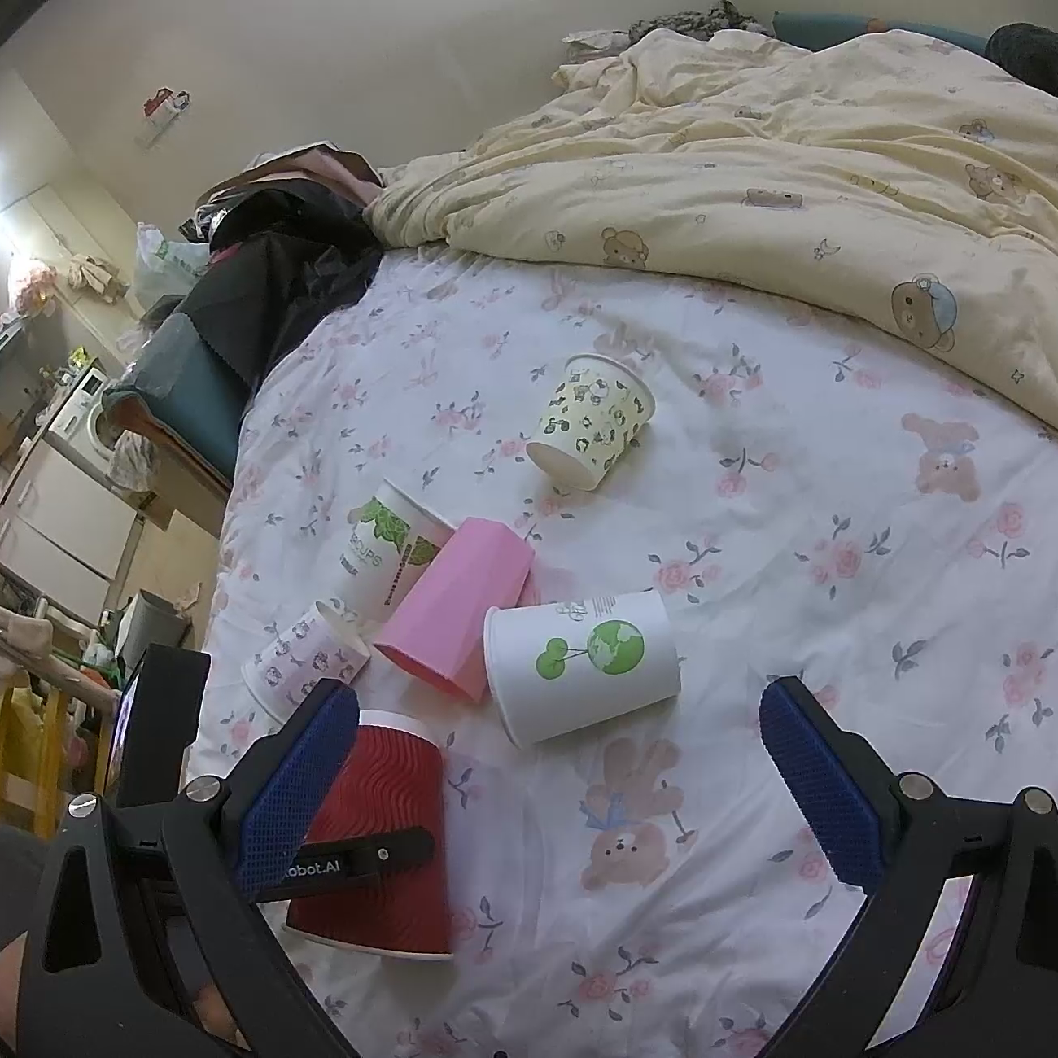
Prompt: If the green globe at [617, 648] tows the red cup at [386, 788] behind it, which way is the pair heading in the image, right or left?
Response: right

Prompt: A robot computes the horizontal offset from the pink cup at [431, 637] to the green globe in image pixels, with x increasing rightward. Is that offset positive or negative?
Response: positive

